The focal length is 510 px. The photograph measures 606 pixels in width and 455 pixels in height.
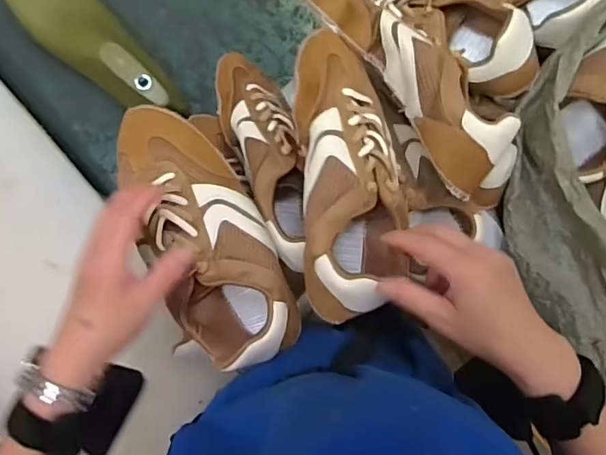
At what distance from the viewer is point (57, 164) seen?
0.570m

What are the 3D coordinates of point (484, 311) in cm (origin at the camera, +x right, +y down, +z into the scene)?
(12.3, 5.7, 34.8)

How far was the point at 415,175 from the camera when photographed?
0.491m

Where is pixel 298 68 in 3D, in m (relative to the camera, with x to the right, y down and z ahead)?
(-0.004, -0.136, 0.439)

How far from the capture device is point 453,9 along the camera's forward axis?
0.519 metres

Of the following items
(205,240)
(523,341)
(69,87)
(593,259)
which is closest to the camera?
(523,341)

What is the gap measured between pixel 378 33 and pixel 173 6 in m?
0.314

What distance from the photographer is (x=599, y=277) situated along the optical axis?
0.509 meters

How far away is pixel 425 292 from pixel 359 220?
0.390 ft

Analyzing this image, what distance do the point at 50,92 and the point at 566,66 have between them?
0.571m

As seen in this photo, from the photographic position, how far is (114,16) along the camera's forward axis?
2.029ft

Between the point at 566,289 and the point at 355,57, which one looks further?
the point at 566,289

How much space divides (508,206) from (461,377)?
19.1 cm

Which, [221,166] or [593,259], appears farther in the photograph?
[593,259]

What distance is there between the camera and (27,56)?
0.633 meters

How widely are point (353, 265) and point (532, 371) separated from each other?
172 millimetres

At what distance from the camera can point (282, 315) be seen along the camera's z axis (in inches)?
16.55

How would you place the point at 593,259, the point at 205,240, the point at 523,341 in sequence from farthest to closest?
the point at 593,259 > the point at 205,240 > the point at 523,341

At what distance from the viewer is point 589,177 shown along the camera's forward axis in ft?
1.687

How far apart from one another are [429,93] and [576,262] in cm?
24.5

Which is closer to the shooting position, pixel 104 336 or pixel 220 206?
pixel 104 336

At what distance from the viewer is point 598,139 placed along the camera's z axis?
0.529 meters

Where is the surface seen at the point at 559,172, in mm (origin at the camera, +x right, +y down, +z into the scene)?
(237, -51, 472)
